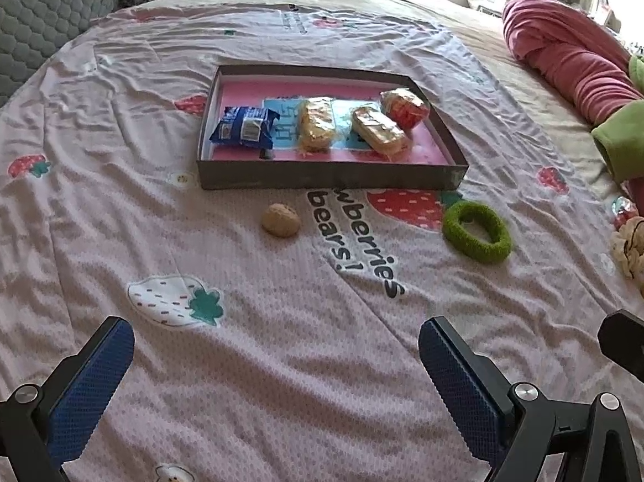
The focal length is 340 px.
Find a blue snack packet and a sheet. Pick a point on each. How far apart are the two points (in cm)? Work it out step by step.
Blue snack packet: pixel (243, 125), depth ≈ 37.7 cm
Sheet: pixel (277, 387), depth ≈ 21.4 cm
Difference across the image ≈ 22.6 cm
Depth difference = 37.7 − 21.4 = 16.3 cm
Distance = √(difference across the image² + depth difference²) = √(22.6² + 16.3²) = 27.9 cm
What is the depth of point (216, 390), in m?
0.212
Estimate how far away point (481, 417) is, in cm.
6.6
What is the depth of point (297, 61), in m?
0.549
